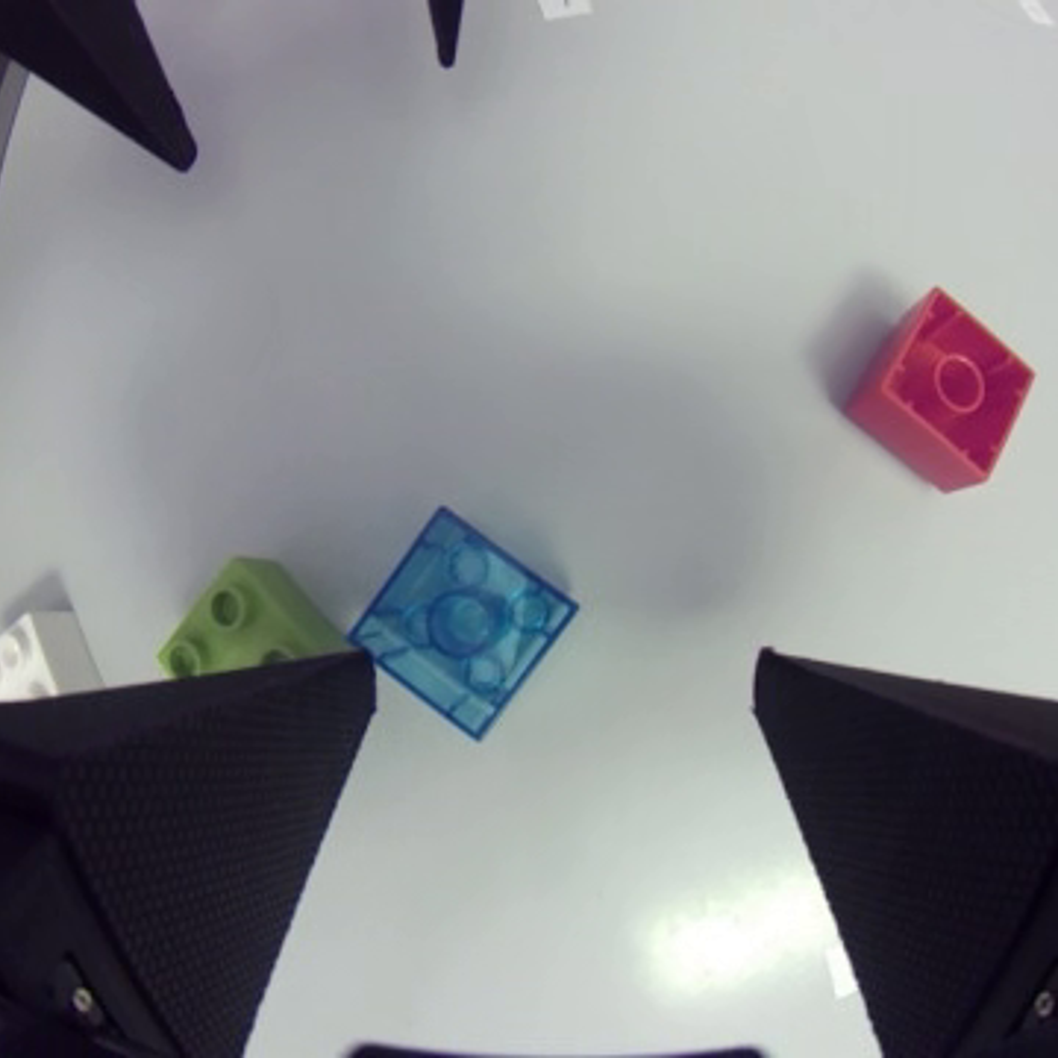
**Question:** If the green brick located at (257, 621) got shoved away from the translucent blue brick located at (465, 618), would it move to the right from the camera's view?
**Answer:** no

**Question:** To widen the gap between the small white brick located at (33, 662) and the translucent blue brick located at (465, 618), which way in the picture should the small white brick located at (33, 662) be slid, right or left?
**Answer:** left

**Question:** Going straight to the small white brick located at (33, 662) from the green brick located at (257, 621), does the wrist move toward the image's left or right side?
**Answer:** left

